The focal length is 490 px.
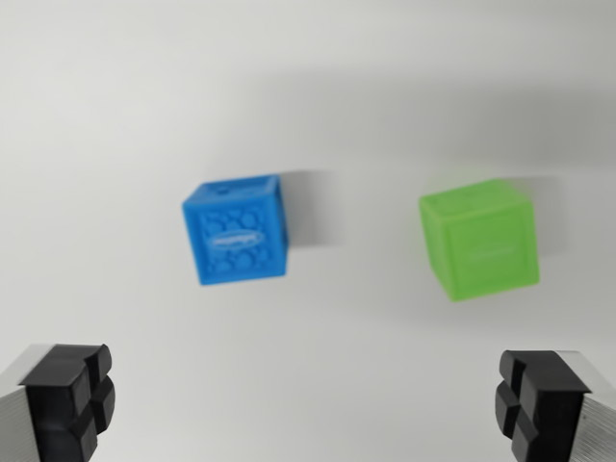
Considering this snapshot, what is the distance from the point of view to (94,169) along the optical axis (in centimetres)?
33.0

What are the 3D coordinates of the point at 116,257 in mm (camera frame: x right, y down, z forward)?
(-142, 18, 350)

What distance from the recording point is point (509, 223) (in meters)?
0.28

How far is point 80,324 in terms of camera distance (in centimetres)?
36.7

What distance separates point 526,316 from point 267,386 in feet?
0.67

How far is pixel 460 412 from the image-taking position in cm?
39.0

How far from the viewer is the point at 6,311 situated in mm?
363

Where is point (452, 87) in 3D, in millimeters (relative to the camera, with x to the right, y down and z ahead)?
(87, -93, 312)

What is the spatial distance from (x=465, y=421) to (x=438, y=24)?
0.973 feet

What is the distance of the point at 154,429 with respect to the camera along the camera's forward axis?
1.301 ft

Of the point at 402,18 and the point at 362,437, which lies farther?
the point at 362,437

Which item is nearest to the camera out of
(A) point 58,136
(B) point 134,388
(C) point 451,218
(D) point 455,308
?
(C) point 451,218

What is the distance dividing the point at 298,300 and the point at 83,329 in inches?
6.44

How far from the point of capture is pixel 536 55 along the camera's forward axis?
0.30 m

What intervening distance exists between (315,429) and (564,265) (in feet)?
0.75

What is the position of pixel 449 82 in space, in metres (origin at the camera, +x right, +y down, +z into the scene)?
(0.085, -0.095, 0.311)

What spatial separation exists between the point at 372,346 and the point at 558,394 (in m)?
0.29

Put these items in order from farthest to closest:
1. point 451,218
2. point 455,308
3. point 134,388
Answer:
point 134,388 > point 455,308 > point 451,218

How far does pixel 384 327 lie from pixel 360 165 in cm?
12.5

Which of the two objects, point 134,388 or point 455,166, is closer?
point 455,166

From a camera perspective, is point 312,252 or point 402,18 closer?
point 402,18

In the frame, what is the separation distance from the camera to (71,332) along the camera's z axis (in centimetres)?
36.9

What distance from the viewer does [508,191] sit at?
0.30m
